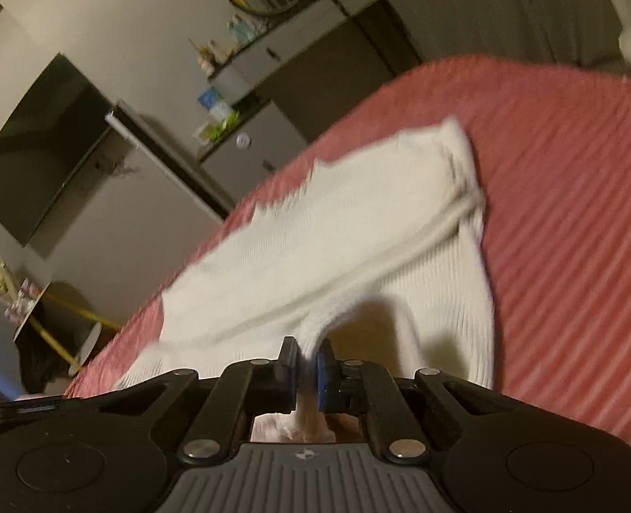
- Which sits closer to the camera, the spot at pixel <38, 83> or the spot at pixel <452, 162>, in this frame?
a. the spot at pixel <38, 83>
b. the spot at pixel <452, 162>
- b
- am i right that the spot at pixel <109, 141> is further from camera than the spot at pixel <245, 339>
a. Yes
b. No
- a
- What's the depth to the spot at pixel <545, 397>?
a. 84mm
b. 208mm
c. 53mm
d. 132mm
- d
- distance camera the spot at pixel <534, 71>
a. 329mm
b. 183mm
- a
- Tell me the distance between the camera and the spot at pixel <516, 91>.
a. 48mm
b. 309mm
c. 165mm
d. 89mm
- b
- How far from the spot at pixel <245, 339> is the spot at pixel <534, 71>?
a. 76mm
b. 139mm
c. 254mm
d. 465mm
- d
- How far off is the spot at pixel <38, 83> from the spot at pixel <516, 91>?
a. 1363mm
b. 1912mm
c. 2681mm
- b
